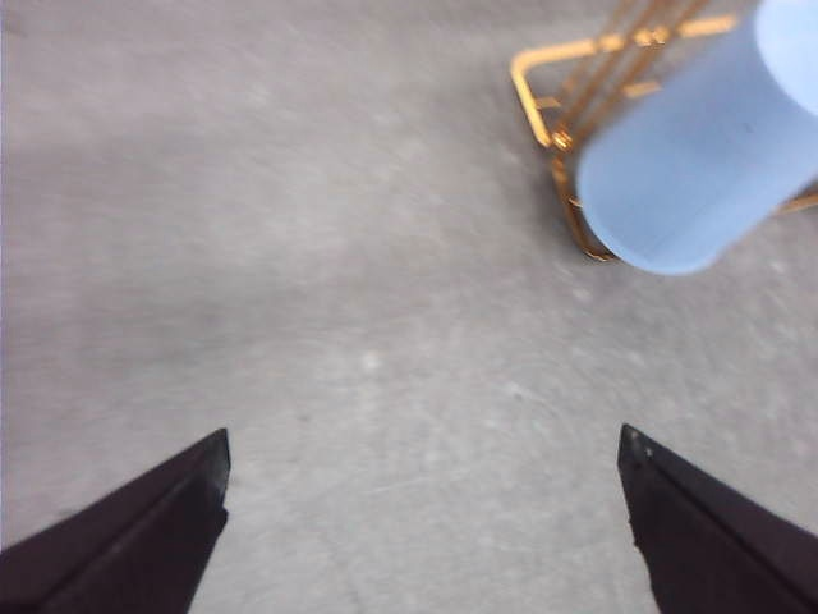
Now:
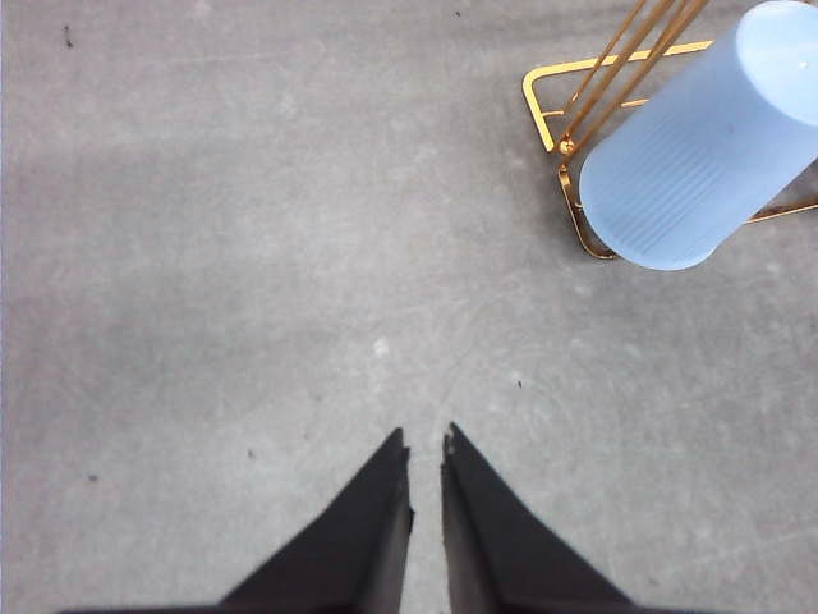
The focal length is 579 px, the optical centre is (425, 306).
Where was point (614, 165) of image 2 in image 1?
[618, 164]
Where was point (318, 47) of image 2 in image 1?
[293, 34]
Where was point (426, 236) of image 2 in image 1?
[415, 239]
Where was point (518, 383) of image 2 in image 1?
[517, 395]
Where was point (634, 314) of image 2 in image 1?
[636, 318]
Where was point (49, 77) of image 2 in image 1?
out of view
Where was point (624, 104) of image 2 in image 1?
[621, 93]
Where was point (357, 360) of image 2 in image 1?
[343, 376]
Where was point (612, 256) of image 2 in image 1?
[612, 258]
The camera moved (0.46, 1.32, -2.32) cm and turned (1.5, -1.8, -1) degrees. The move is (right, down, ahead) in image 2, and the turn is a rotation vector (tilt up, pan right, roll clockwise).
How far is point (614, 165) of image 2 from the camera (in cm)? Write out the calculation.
Match in image 1: (618, 164)
Lens distortion: small
Corrected for the turn = (618, 164) rotated by (-1.5, 1.8, 1) degrees = (640, 182)
Shift in x = 640 - 614 = 26 px
Pixels from centre = 640 - 425 = 215 px
Depth = (focal length * move right - pixels from centre * move ahead) / shift = (579 * 0.46 - 215 * (-2.32)) / 26 = (266.34 - (-498.8)) / 26 = 765.14 / 26 = 29.4 cm
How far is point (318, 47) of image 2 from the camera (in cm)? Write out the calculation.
Match in image 1: (293, 34)
Lens distortion: small
Corrected for the turn = (293, 34) rotated by (-1.5, 1.8, 1) degrees = (318, 52)
Shift in y = 52 - 47 = 5 px, too small to triangulate
Depth by eye ≈ 36.4 cm
